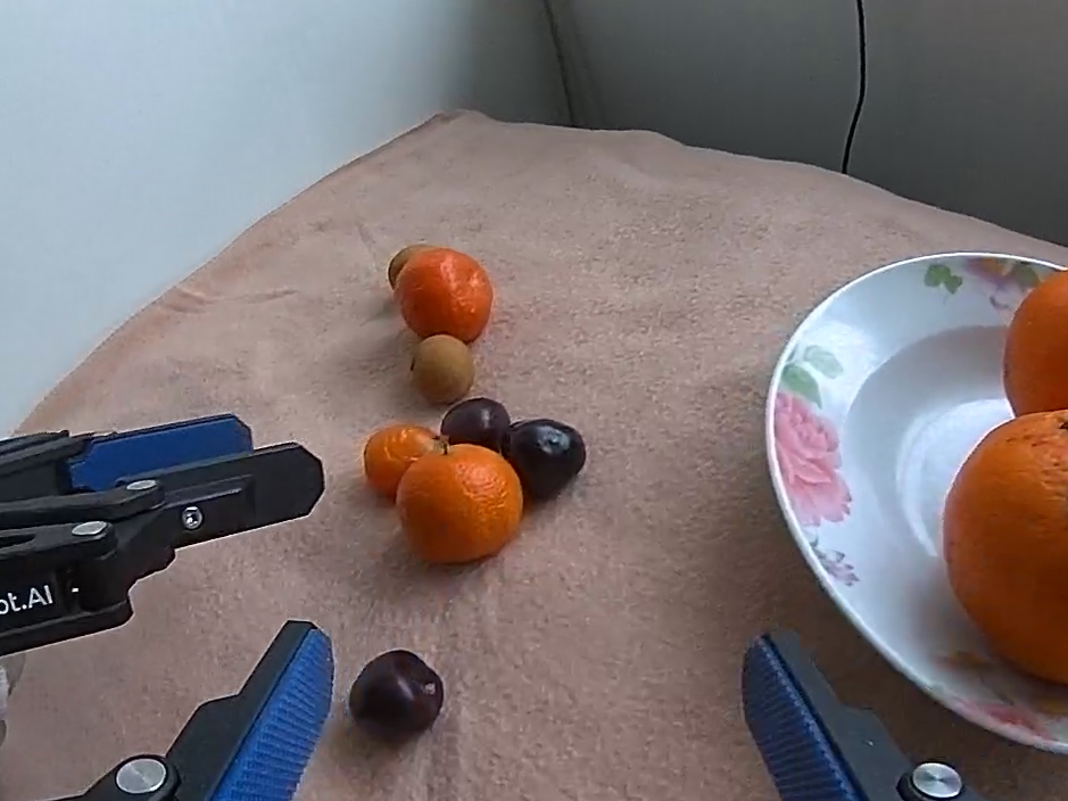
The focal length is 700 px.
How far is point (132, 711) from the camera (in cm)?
19.5
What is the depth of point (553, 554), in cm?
20.8
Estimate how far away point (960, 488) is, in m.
0.14
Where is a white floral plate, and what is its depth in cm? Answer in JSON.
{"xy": [883, 397], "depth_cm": 20.2}
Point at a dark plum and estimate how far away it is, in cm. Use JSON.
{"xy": [397, 694], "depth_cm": 16.5}
